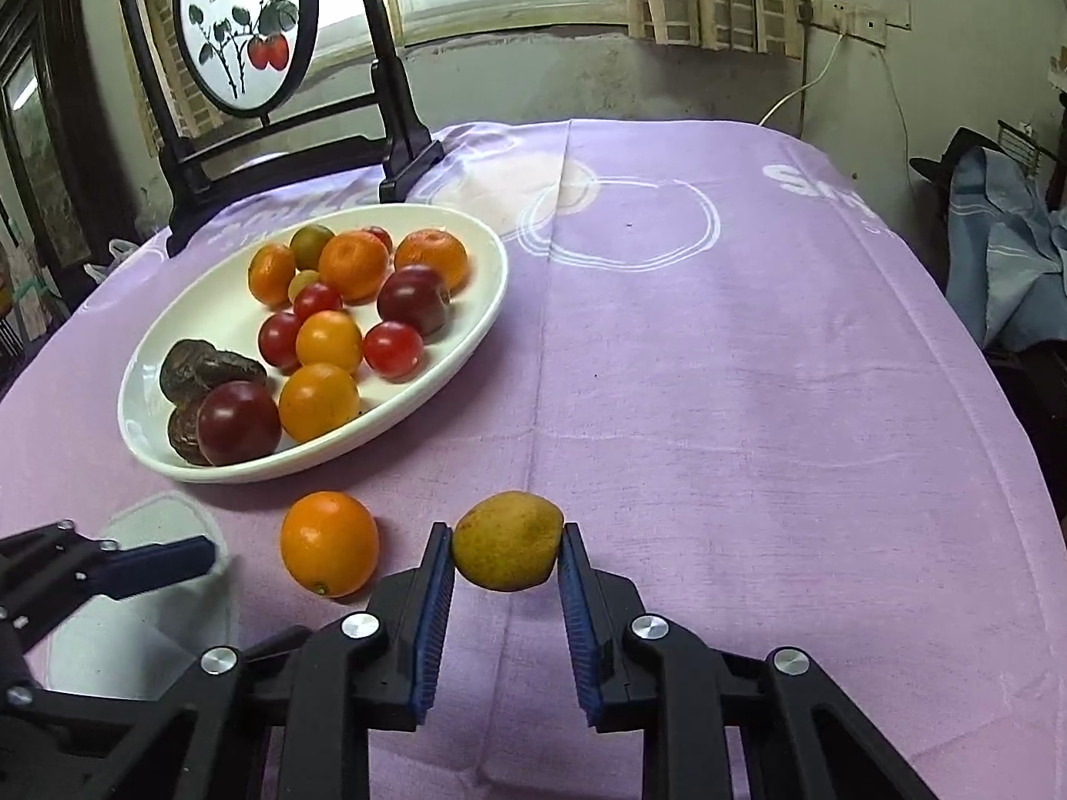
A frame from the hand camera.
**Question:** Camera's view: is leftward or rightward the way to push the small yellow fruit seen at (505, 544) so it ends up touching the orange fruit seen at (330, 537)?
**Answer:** Leftward

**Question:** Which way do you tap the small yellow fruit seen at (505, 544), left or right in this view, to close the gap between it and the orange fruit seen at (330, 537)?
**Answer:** Left

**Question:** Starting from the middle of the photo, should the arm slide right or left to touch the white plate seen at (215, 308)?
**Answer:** Left

